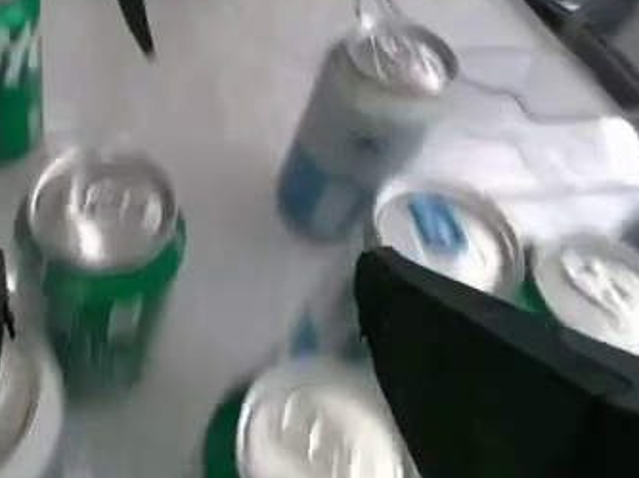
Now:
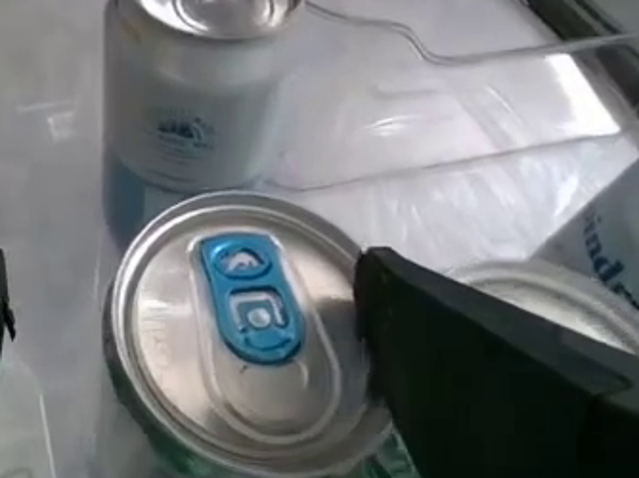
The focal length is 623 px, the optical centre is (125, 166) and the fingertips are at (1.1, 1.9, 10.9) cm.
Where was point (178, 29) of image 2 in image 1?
[374, 81]
